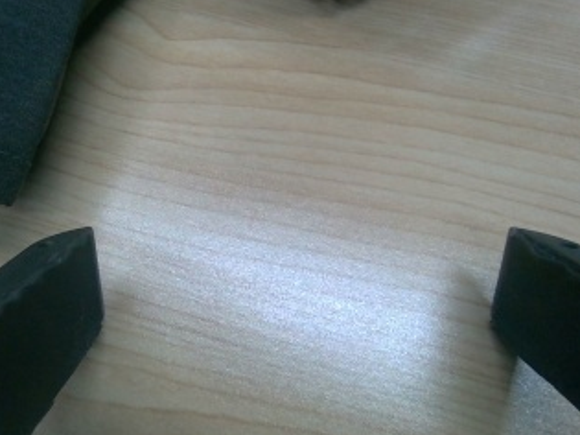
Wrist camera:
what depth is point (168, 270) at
3.9 inches.
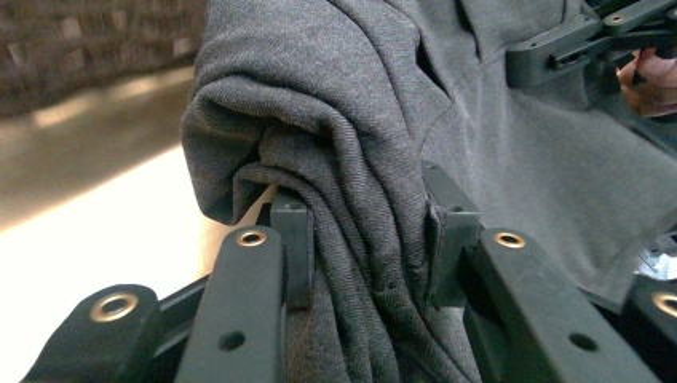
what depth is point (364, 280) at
3.5 inches.
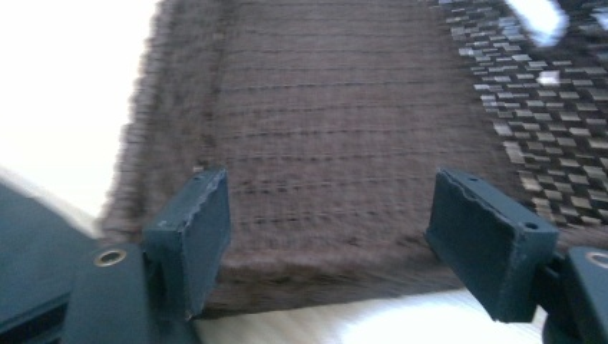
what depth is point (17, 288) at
6.6 inches.
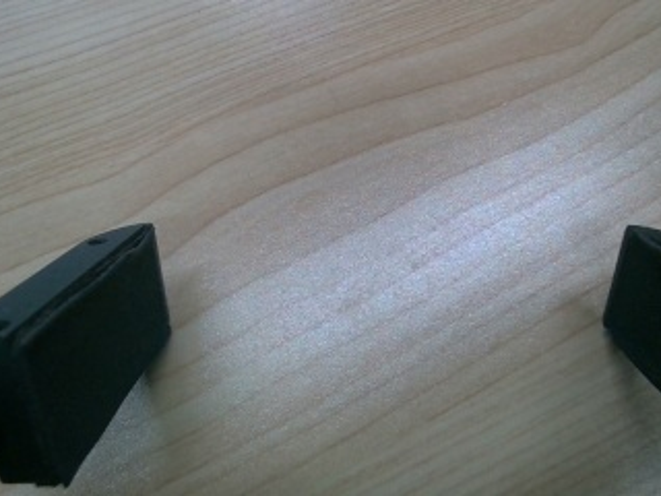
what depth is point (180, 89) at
4.9 inches.
